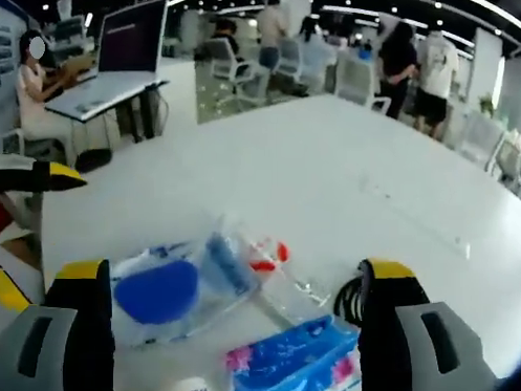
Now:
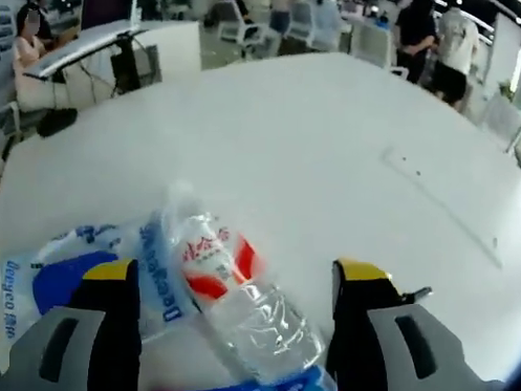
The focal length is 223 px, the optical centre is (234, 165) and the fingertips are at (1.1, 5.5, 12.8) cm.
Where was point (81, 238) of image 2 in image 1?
[154, 254]
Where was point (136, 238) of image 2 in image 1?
[204, 250]
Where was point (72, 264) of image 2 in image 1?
[151, 275]
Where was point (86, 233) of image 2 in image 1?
[158, 250]
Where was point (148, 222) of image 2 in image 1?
[211, 239]
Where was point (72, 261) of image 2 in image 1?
[149, 273]
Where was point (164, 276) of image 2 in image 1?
[231, 269]
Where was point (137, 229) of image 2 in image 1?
[204, 244]
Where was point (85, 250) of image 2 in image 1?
[159, 263]
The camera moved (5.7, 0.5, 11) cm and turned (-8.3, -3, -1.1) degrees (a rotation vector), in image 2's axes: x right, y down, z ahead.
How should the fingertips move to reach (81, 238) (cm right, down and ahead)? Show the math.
Same point in image 1: (154, 254)
Lens distortion: too large to triangulate
Depth ≈ 17.2 cm
Right of the camera ≈ -15.0 cm
Down from the camera ≈ 7.2 cm
Offset = (right, down, depth) - fingertips = (-15.0, 7.2, 17.2) - (1.1, 5.5, 12.8) = (-16.1, 1.7, 4.4) cm
Between the fingers? no
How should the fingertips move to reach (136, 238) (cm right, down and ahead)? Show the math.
Same point in image 1: (204, 250)
Lens distortion: too large to triangulate
Depth ≈ 16.7 cm
Right of the camera ≈ -8.2 cm
Down from the camera ≈ 6.1 cm
Offset = (right, down, depth) - fingertips = (-8.2, 6.1, 16.7) - (1.1, 5.5, 12.8) = (-9.3, 0.6, 3.9) cm
Between the fingers? no
